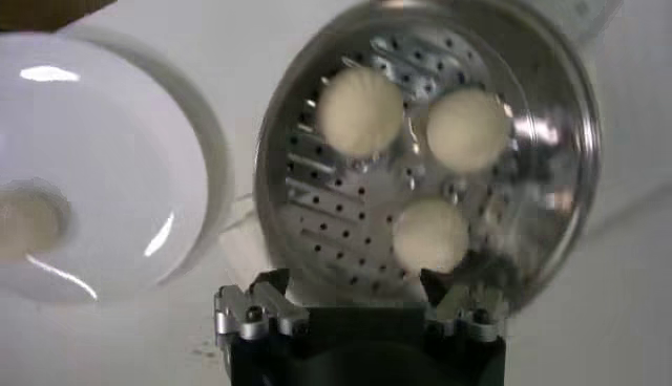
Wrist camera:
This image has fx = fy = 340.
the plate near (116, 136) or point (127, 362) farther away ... point (127, 362)
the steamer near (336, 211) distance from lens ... 340mm
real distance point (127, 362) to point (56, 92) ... 374mm
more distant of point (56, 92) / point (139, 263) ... point (139, 263)
